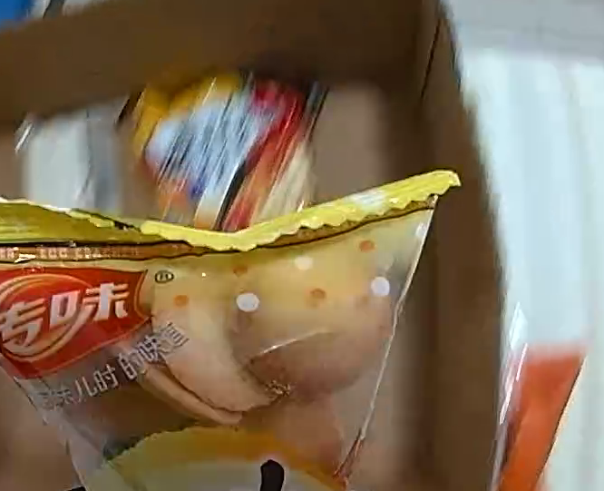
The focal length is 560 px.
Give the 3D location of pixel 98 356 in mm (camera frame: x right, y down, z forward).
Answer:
(-25, 14, 65)

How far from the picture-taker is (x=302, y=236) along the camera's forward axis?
0.066 meters

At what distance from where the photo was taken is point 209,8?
30.2 cm

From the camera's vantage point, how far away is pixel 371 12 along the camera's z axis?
0.307 m

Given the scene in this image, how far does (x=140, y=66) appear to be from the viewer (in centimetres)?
34.4

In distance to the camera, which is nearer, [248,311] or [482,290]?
[248,311]

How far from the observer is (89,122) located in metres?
0.369

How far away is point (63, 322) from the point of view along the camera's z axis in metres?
0.065

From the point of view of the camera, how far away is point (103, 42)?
320 millimetres

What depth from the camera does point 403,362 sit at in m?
0.318

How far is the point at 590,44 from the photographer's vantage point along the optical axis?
1.199m

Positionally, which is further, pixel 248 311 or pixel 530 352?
pixel 530 352

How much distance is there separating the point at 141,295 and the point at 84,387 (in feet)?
0.048

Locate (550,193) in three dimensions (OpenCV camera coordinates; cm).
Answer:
(15.6, -3.4, 32.5)

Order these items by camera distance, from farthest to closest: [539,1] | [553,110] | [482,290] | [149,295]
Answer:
[539,1], [553,110], [482,290], [149,295]

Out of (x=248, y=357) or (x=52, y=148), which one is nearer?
(x=248, y=357)

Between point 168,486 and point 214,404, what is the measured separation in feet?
0.049

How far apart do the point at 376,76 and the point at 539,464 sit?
10.18 inches

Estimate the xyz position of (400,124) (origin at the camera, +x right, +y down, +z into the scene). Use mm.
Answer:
(64, -78, 352)

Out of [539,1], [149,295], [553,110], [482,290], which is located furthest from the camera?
[539,1]

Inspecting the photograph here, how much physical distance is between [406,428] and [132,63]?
11.09 inches

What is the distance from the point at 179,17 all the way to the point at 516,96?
21.6 centimetres

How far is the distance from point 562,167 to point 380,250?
308 mm
